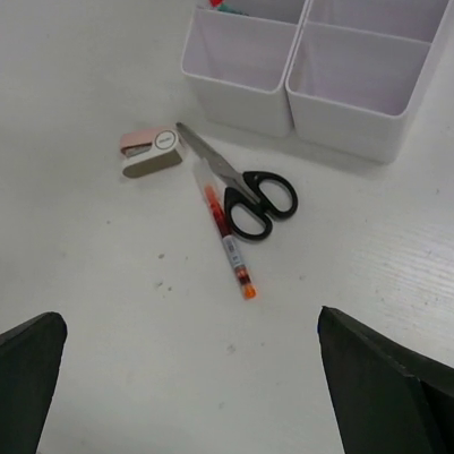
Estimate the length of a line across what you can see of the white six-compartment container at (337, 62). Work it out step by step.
True size: about 19.7 cm
Edges: (192, 20), (430, 77)
Size in pixels = sqrt((430 - 192)^2 + (77 - 20)^2) = 245 px
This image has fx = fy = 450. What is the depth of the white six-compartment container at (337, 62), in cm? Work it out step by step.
Depth = focal length * true size / size in pixels = 450 * 19.7 / 245 = 36.2 cm
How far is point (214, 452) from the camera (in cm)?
35.4
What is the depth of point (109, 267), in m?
0.428
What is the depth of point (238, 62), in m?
0.407
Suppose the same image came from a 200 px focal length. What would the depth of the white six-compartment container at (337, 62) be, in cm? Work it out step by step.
Depth = focal length * true size / size in pixels = 200 * 19.7 / 245 = 16.1 cm
